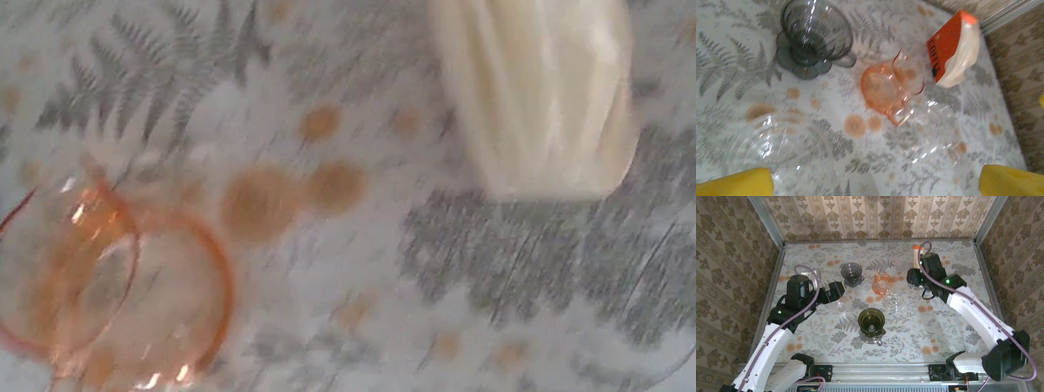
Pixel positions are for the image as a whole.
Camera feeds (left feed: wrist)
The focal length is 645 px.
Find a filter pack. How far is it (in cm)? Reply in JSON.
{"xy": [528, 31], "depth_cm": 23.8}
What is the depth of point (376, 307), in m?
0.314
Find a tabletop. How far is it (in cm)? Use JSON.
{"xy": [544, 294], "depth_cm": 29.4}
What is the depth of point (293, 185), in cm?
34.4
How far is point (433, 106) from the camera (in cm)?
33.6
